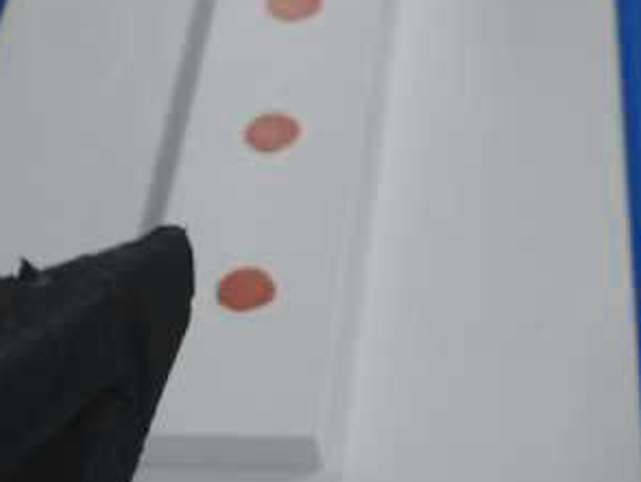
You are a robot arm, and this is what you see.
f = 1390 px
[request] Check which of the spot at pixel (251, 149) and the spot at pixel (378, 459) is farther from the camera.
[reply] spot at pixel (251, 149)
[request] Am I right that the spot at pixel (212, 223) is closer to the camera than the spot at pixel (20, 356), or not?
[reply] no
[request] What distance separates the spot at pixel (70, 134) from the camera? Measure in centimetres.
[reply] 46.7
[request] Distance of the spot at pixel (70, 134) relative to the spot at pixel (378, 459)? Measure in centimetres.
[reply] 16.6
